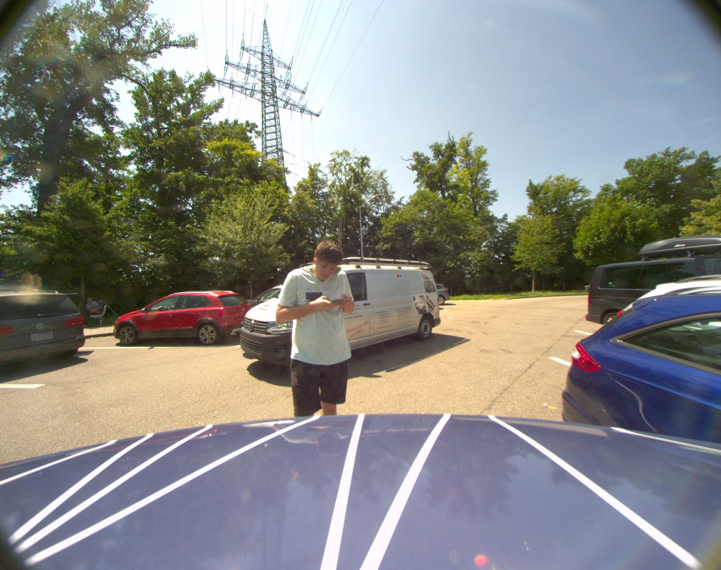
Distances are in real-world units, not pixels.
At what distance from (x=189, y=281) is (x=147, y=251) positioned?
3.47 metres

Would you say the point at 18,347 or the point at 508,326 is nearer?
the point at 18,347

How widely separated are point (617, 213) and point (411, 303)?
3016 cm

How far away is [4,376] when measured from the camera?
5.26 meters

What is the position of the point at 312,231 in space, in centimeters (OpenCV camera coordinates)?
(-487, -556, 2501)

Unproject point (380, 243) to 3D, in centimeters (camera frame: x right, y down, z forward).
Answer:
(197, -470, 2664)

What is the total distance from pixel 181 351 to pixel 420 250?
26365mm

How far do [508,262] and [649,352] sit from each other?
39.4m

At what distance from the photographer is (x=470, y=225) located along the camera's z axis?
107 ft

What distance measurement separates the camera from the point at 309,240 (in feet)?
81.7

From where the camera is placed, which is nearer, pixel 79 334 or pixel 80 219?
pixel 79 334

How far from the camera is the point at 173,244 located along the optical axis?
20213 millimetres

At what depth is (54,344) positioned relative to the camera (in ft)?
17.6

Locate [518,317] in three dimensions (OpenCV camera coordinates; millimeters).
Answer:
(6958, 1330, 11240)

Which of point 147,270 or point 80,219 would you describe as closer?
point 80,219

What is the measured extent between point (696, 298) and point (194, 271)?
2439cm

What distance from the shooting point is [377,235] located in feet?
89.3

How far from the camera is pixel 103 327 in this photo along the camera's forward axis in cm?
1059

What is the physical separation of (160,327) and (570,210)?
5042 cm

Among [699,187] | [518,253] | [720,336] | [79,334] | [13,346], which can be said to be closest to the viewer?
[720,336]

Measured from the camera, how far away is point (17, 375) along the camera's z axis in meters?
5.30

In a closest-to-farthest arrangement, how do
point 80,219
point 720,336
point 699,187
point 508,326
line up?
1. point 720,336
2. point 508,326
3. point 80,219
4. point 699,187

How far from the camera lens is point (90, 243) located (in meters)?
11.8
